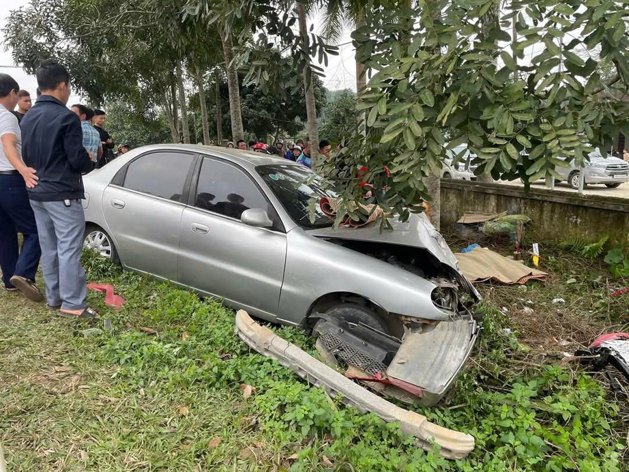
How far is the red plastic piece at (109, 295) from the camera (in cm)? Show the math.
Edge pixels: (92, 282), (119, 308)
Real size ≈ 32.0 cm
Apparent size = √((119 - 92)² + (308 - 282)²) = 37 px
Focal length ≈ 440 px
Distance from the camera = focal length × real size / apparent size = 440 × 32.0 / 37 = 380.5 cm
